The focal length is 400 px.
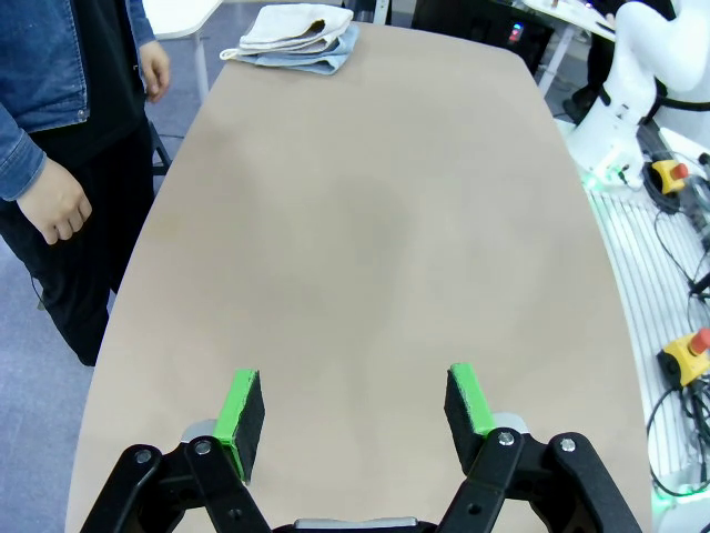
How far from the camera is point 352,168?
50.5 centimetres

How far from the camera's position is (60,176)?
421 mm

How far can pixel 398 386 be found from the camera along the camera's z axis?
0.363 metres

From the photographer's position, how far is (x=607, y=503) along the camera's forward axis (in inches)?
2.63

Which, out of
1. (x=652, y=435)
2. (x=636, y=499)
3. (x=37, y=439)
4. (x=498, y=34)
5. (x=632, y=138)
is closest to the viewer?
(x=636, y=499)

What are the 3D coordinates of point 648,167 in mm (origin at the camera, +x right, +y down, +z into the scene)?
(759, -276, 812)

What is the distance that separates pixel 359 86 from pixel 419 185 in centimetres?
23.7

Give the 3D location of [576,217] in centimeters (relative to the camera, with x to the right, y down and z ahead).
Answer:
(31.9, -8.2, 51.3)

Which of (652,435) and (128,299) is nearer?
(128,299)

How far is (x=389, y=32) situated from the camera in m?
0.742

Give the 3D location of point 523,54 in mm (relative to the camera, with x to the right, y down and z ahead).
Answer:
(1197, -1548, 2373)

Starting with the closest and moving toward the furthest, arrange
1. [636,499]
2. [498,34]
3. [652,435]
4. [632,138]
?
[636,499]
[652,435]
[632,138]
[498,34]

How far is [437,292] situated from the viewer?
0.421 meters

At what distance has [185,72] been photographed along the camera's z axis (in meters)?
2.080

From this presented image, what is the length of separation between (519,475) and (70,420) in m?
1.447

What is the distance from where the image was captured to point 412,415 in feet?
1.146

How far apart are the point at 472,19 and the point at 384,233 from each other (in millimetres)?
1611

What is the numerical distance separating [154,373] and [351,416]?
0.189 metres

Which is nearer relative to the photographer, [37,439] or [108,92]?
[108,92]

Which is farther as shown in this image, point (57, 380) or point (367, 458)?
point (57, 380)

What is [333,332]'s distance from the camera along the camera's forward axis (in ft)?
1.262

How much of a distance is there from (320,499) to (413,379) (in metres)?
0.140

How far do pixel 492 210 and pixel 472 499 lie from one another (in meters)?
0.466
